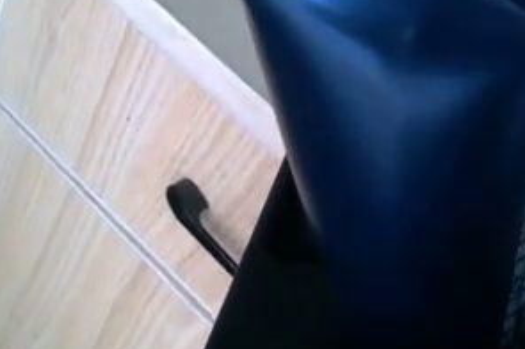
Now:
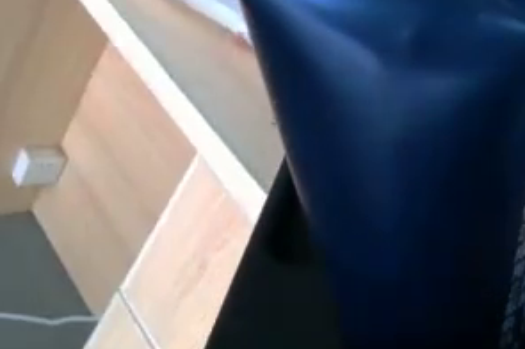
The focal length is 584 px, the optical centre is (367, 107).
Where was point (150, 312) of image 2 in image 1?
[13, 95]
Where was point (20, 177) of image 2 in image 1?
out of view
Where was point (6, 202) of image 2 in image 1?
out of view
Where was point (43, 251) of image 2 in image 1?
out of view
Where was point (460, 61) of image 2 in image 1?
on the gripper
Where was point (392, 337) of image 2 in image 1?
on the gripper
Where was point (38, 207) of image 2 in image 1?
out of view
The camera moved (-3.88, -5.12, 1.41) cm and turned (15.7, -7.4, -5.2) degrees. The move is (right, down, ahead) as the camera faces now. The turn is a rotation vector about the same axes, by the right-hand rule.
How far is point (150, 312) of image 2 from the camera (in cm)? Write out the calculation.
In image 1: (13, 95)
Lens distortion: small
Without the rotation = (13, 95) rotated by (-15.7, 7.4, 5.2) degrees = (98, 226)
Parallax in y = 226 − 312 = -86 px
Pixels from centre = 226 − 107 = 119 px
Depth = (focal length × move down − pixels from centre × move ahead) / parallax = (584 × (-5.12) − 119 × 1.41) / (-86) = (-2990.08 − 167.79) / (-86) = -3157.87 / (-86) = 36.7 cm
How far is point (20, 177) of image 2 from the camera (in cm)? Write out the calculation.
In image 1: out of view, so can't triangulate
Depth ≈ 123.7 cm
